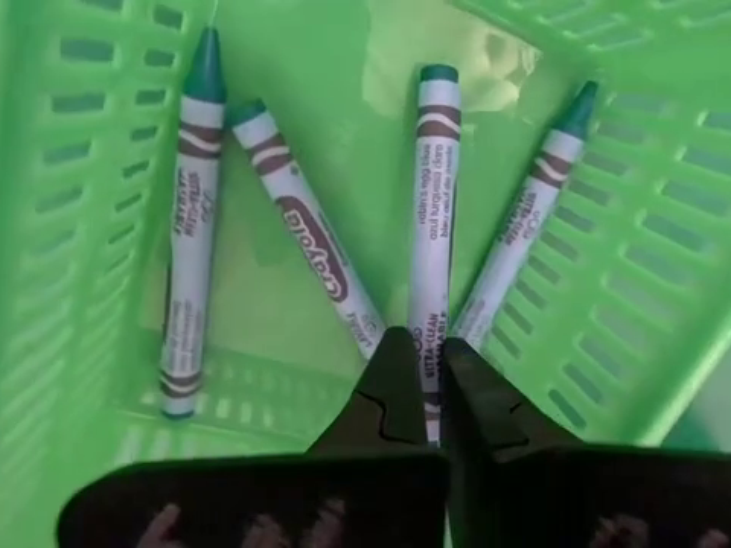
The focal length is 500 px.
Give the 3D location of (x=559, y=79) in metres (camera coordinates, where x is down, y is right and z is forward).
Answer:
(-0.045, 0.045, 0.114)

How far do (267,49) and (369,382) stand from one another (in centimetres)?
7.0

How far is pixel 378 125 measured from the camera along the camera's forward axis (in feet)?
0.368

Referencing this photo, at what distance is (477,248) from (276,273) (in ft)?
0.172

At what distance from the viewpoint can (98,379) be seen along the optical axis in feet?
0.395

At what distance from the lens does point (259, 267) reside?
0.401 ft

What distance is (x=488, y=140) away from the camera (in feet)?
0.386

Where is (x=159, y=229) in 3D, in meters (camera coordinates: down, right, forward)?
(-0.010, -0.048, 0.116)

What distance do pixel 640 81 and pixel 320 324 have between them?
9.5 cm

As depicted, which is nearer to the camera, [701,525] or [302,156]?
[701,525]

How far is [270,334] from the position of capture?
130mm

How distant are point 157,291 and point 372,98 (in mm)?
69

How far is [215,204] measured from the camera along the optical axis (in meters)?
0.108

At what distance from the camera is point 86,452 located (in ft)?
0.400

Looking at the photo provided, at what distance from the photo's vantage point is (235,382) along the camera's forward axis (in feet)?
0.437

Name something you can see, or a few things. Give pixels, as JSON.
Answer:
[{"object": "green basket", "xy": [681, 229]}]
